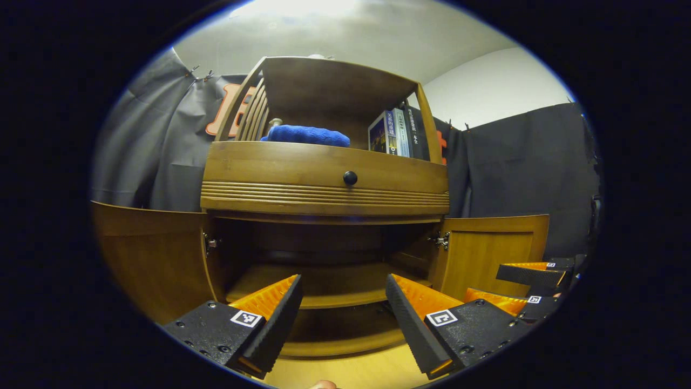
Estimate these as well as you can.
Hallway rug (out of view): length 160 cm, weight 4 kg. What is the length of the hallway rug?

160 cm

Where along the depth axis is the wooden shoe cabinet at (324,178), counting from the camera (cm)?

31.3 cm

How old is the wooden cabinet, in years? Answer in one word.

Unknown

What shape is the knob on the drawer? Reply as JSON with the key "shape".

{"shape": "round"}

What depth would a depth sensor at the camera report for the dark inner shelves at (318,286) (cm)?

40.0 cm

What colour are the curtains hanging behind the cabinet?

The curtains are dark grey.

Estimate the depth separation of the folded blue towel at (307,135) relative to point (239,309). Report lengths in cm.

28.0 cm

